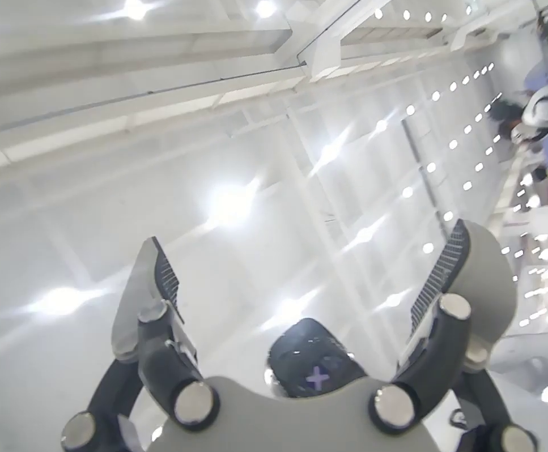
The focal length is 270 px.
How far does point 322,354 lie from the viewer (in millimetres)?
546

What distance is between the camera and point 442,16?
527.6 centimetres

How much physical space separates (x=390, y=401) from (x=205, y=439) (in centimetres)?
4.0

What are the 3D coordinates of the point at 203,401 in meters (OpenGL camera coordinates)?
(-0.015, -0.039, -0.060)

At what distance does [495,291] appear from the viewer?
0.076 metres

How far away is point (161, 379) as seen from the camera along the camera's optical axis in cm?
6.8

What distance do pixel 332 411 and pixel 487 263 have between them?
0.064 m

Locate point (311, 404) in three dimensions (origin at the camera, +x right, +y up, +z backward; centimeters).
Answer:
(0.9, -4.0, -6.1)

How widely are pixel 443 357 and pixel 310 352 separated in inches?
20.99

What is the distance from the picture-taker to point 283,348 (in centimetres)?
55.9

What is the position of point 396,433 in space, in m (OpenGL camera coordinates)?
(0.025, -0.042, -0.052)

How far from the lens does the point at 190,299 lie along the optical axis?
350.0 cm

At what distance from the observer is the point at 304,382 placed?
1.659 ft

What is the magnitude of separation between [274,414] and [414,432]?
2.9 centimetres

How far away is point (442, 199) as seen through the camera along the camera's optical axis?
5.348m

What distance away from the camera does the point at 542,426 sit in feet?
1.040
